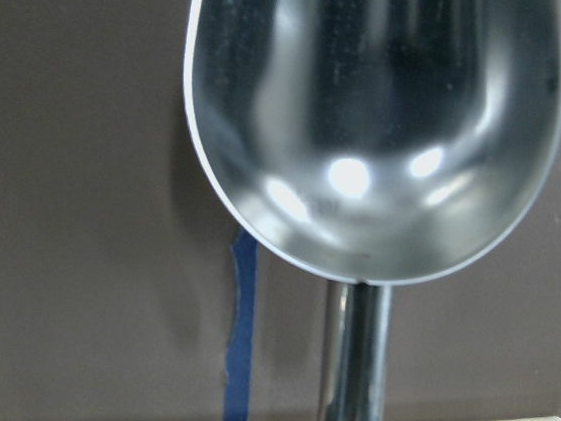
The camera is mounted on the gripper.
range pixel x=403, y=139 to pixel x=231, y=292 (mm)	82
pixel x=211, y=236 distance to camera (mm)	163
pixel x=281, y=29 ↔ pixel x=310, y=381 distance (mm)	133
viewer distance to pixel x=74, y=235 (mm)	157
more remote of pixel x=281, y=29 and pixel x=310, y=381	pixel x=310, y=381
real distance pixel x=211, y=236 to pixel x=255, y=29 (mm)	70
